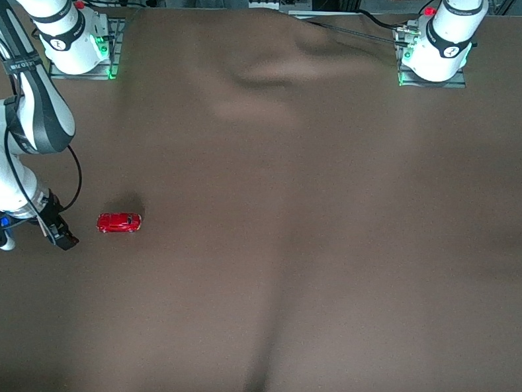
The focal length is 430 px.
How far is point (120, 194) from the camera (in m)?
1.137
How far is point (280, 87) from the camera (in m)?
1.224
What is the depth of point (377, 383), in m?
0.988
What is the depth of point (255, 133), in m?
1.193
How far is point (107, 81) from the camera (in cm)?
125.0
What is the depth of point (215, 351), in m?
1.008
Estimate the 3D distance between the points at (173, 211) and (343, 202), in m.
0.443
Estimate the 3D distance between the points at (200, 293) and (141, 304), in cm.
14.2
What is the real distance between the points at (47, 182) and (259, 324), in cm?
67.1
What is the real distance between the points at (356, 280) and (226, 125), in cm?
54.7
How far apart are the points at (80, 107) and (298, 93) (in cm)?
62.0
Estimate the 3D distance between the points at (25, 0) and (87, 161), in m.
0.398
